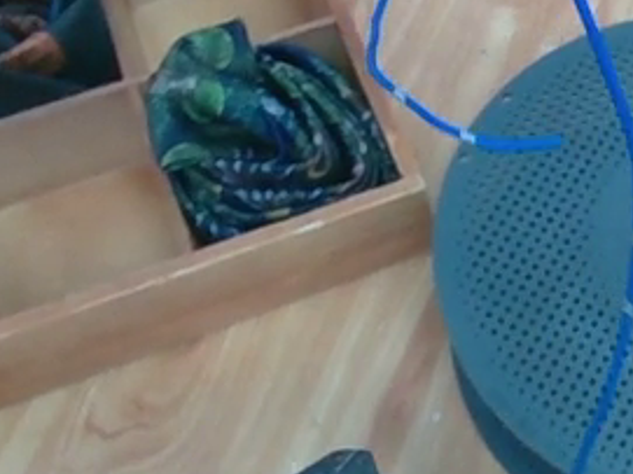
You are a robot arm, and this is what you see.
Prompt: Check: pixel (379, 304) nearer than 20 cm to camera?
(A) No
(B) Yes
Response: A

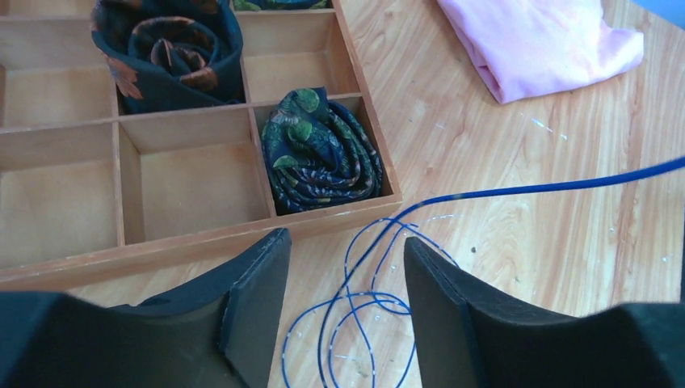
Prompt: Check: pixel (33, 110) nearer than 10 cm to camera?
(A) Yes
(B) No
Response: B

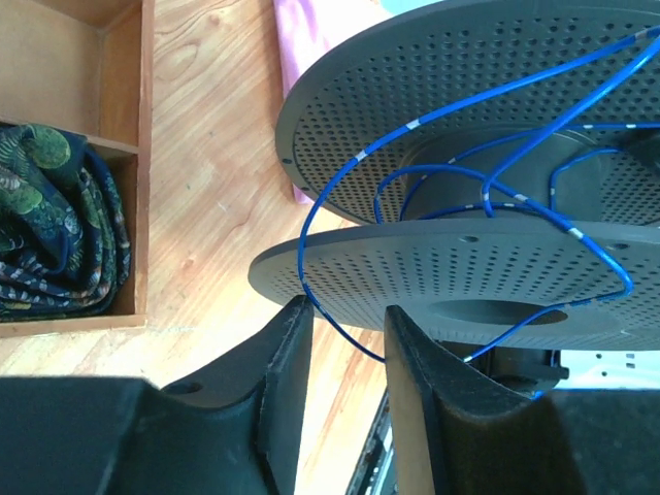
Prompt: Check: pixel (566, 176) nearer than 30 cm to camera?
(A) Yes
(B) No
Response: A

